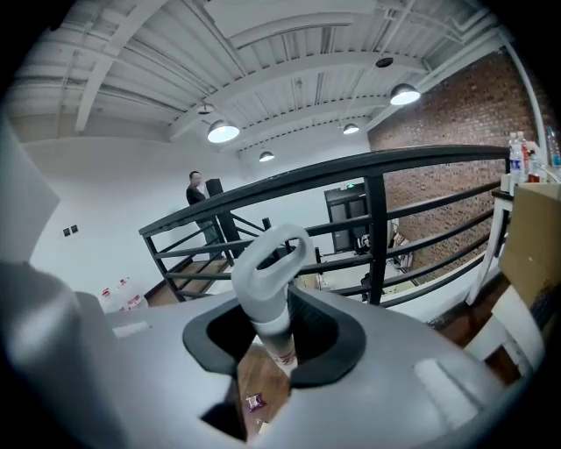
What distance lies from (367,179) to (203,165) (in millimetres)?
3887

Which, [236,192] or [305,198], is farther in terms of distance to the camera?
[305,198]

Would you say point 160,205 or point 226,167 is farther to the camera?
point 226,167

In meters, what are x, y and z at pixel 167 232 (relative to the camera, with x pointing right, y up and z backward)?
(-2.016, -0.197, -2.030)

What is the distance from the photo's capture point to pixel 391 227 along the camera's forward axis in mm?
4332

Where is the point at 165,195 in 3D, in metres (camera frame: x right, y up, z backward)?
(-2.135, 0.499, -2.057)

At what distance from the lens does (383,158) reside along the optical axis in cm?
34.9

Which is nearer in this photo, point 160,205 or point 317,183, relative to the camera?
point 317,183

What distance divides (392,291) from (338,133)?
5856mm

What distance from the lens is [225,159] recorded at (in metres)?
4.253

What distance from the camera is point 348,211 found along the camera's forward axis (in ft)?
18.562

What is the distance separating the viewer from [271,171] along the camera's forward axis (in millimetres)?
5499

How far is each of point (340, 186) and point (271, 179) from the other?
585.7 cm

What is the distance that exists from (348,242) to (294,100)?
616.4 cm

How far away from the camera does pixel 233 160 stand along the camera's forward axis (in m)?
4.746

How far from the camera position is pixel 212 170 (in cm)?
353.2

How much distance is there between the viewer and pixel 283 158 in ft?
17.248
